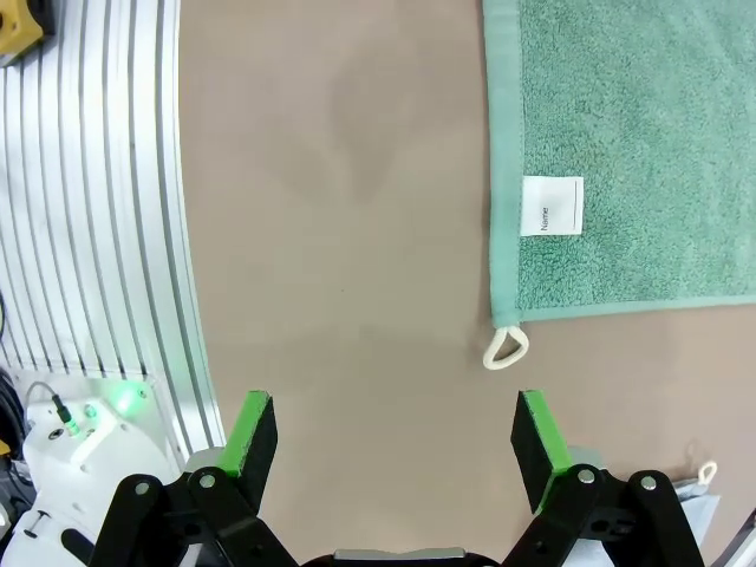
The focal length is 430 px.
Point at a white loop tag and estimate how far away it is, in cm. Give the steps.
Position in the image: (508, 331)
Edges: (496, 369), (518, 327)
Span in pixels = sqrt((518 - 496)**2 + (369 - 327)**2) = 47 px
Real span ~ 2.8 cm
Distance = focal length * real span / span in pixels = 430 * 2.8 / 47 = 25.6 cm
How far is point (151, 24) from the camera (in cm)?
28.5
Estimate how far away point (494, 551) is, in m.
0.313
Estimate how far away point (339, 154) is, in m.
0.202
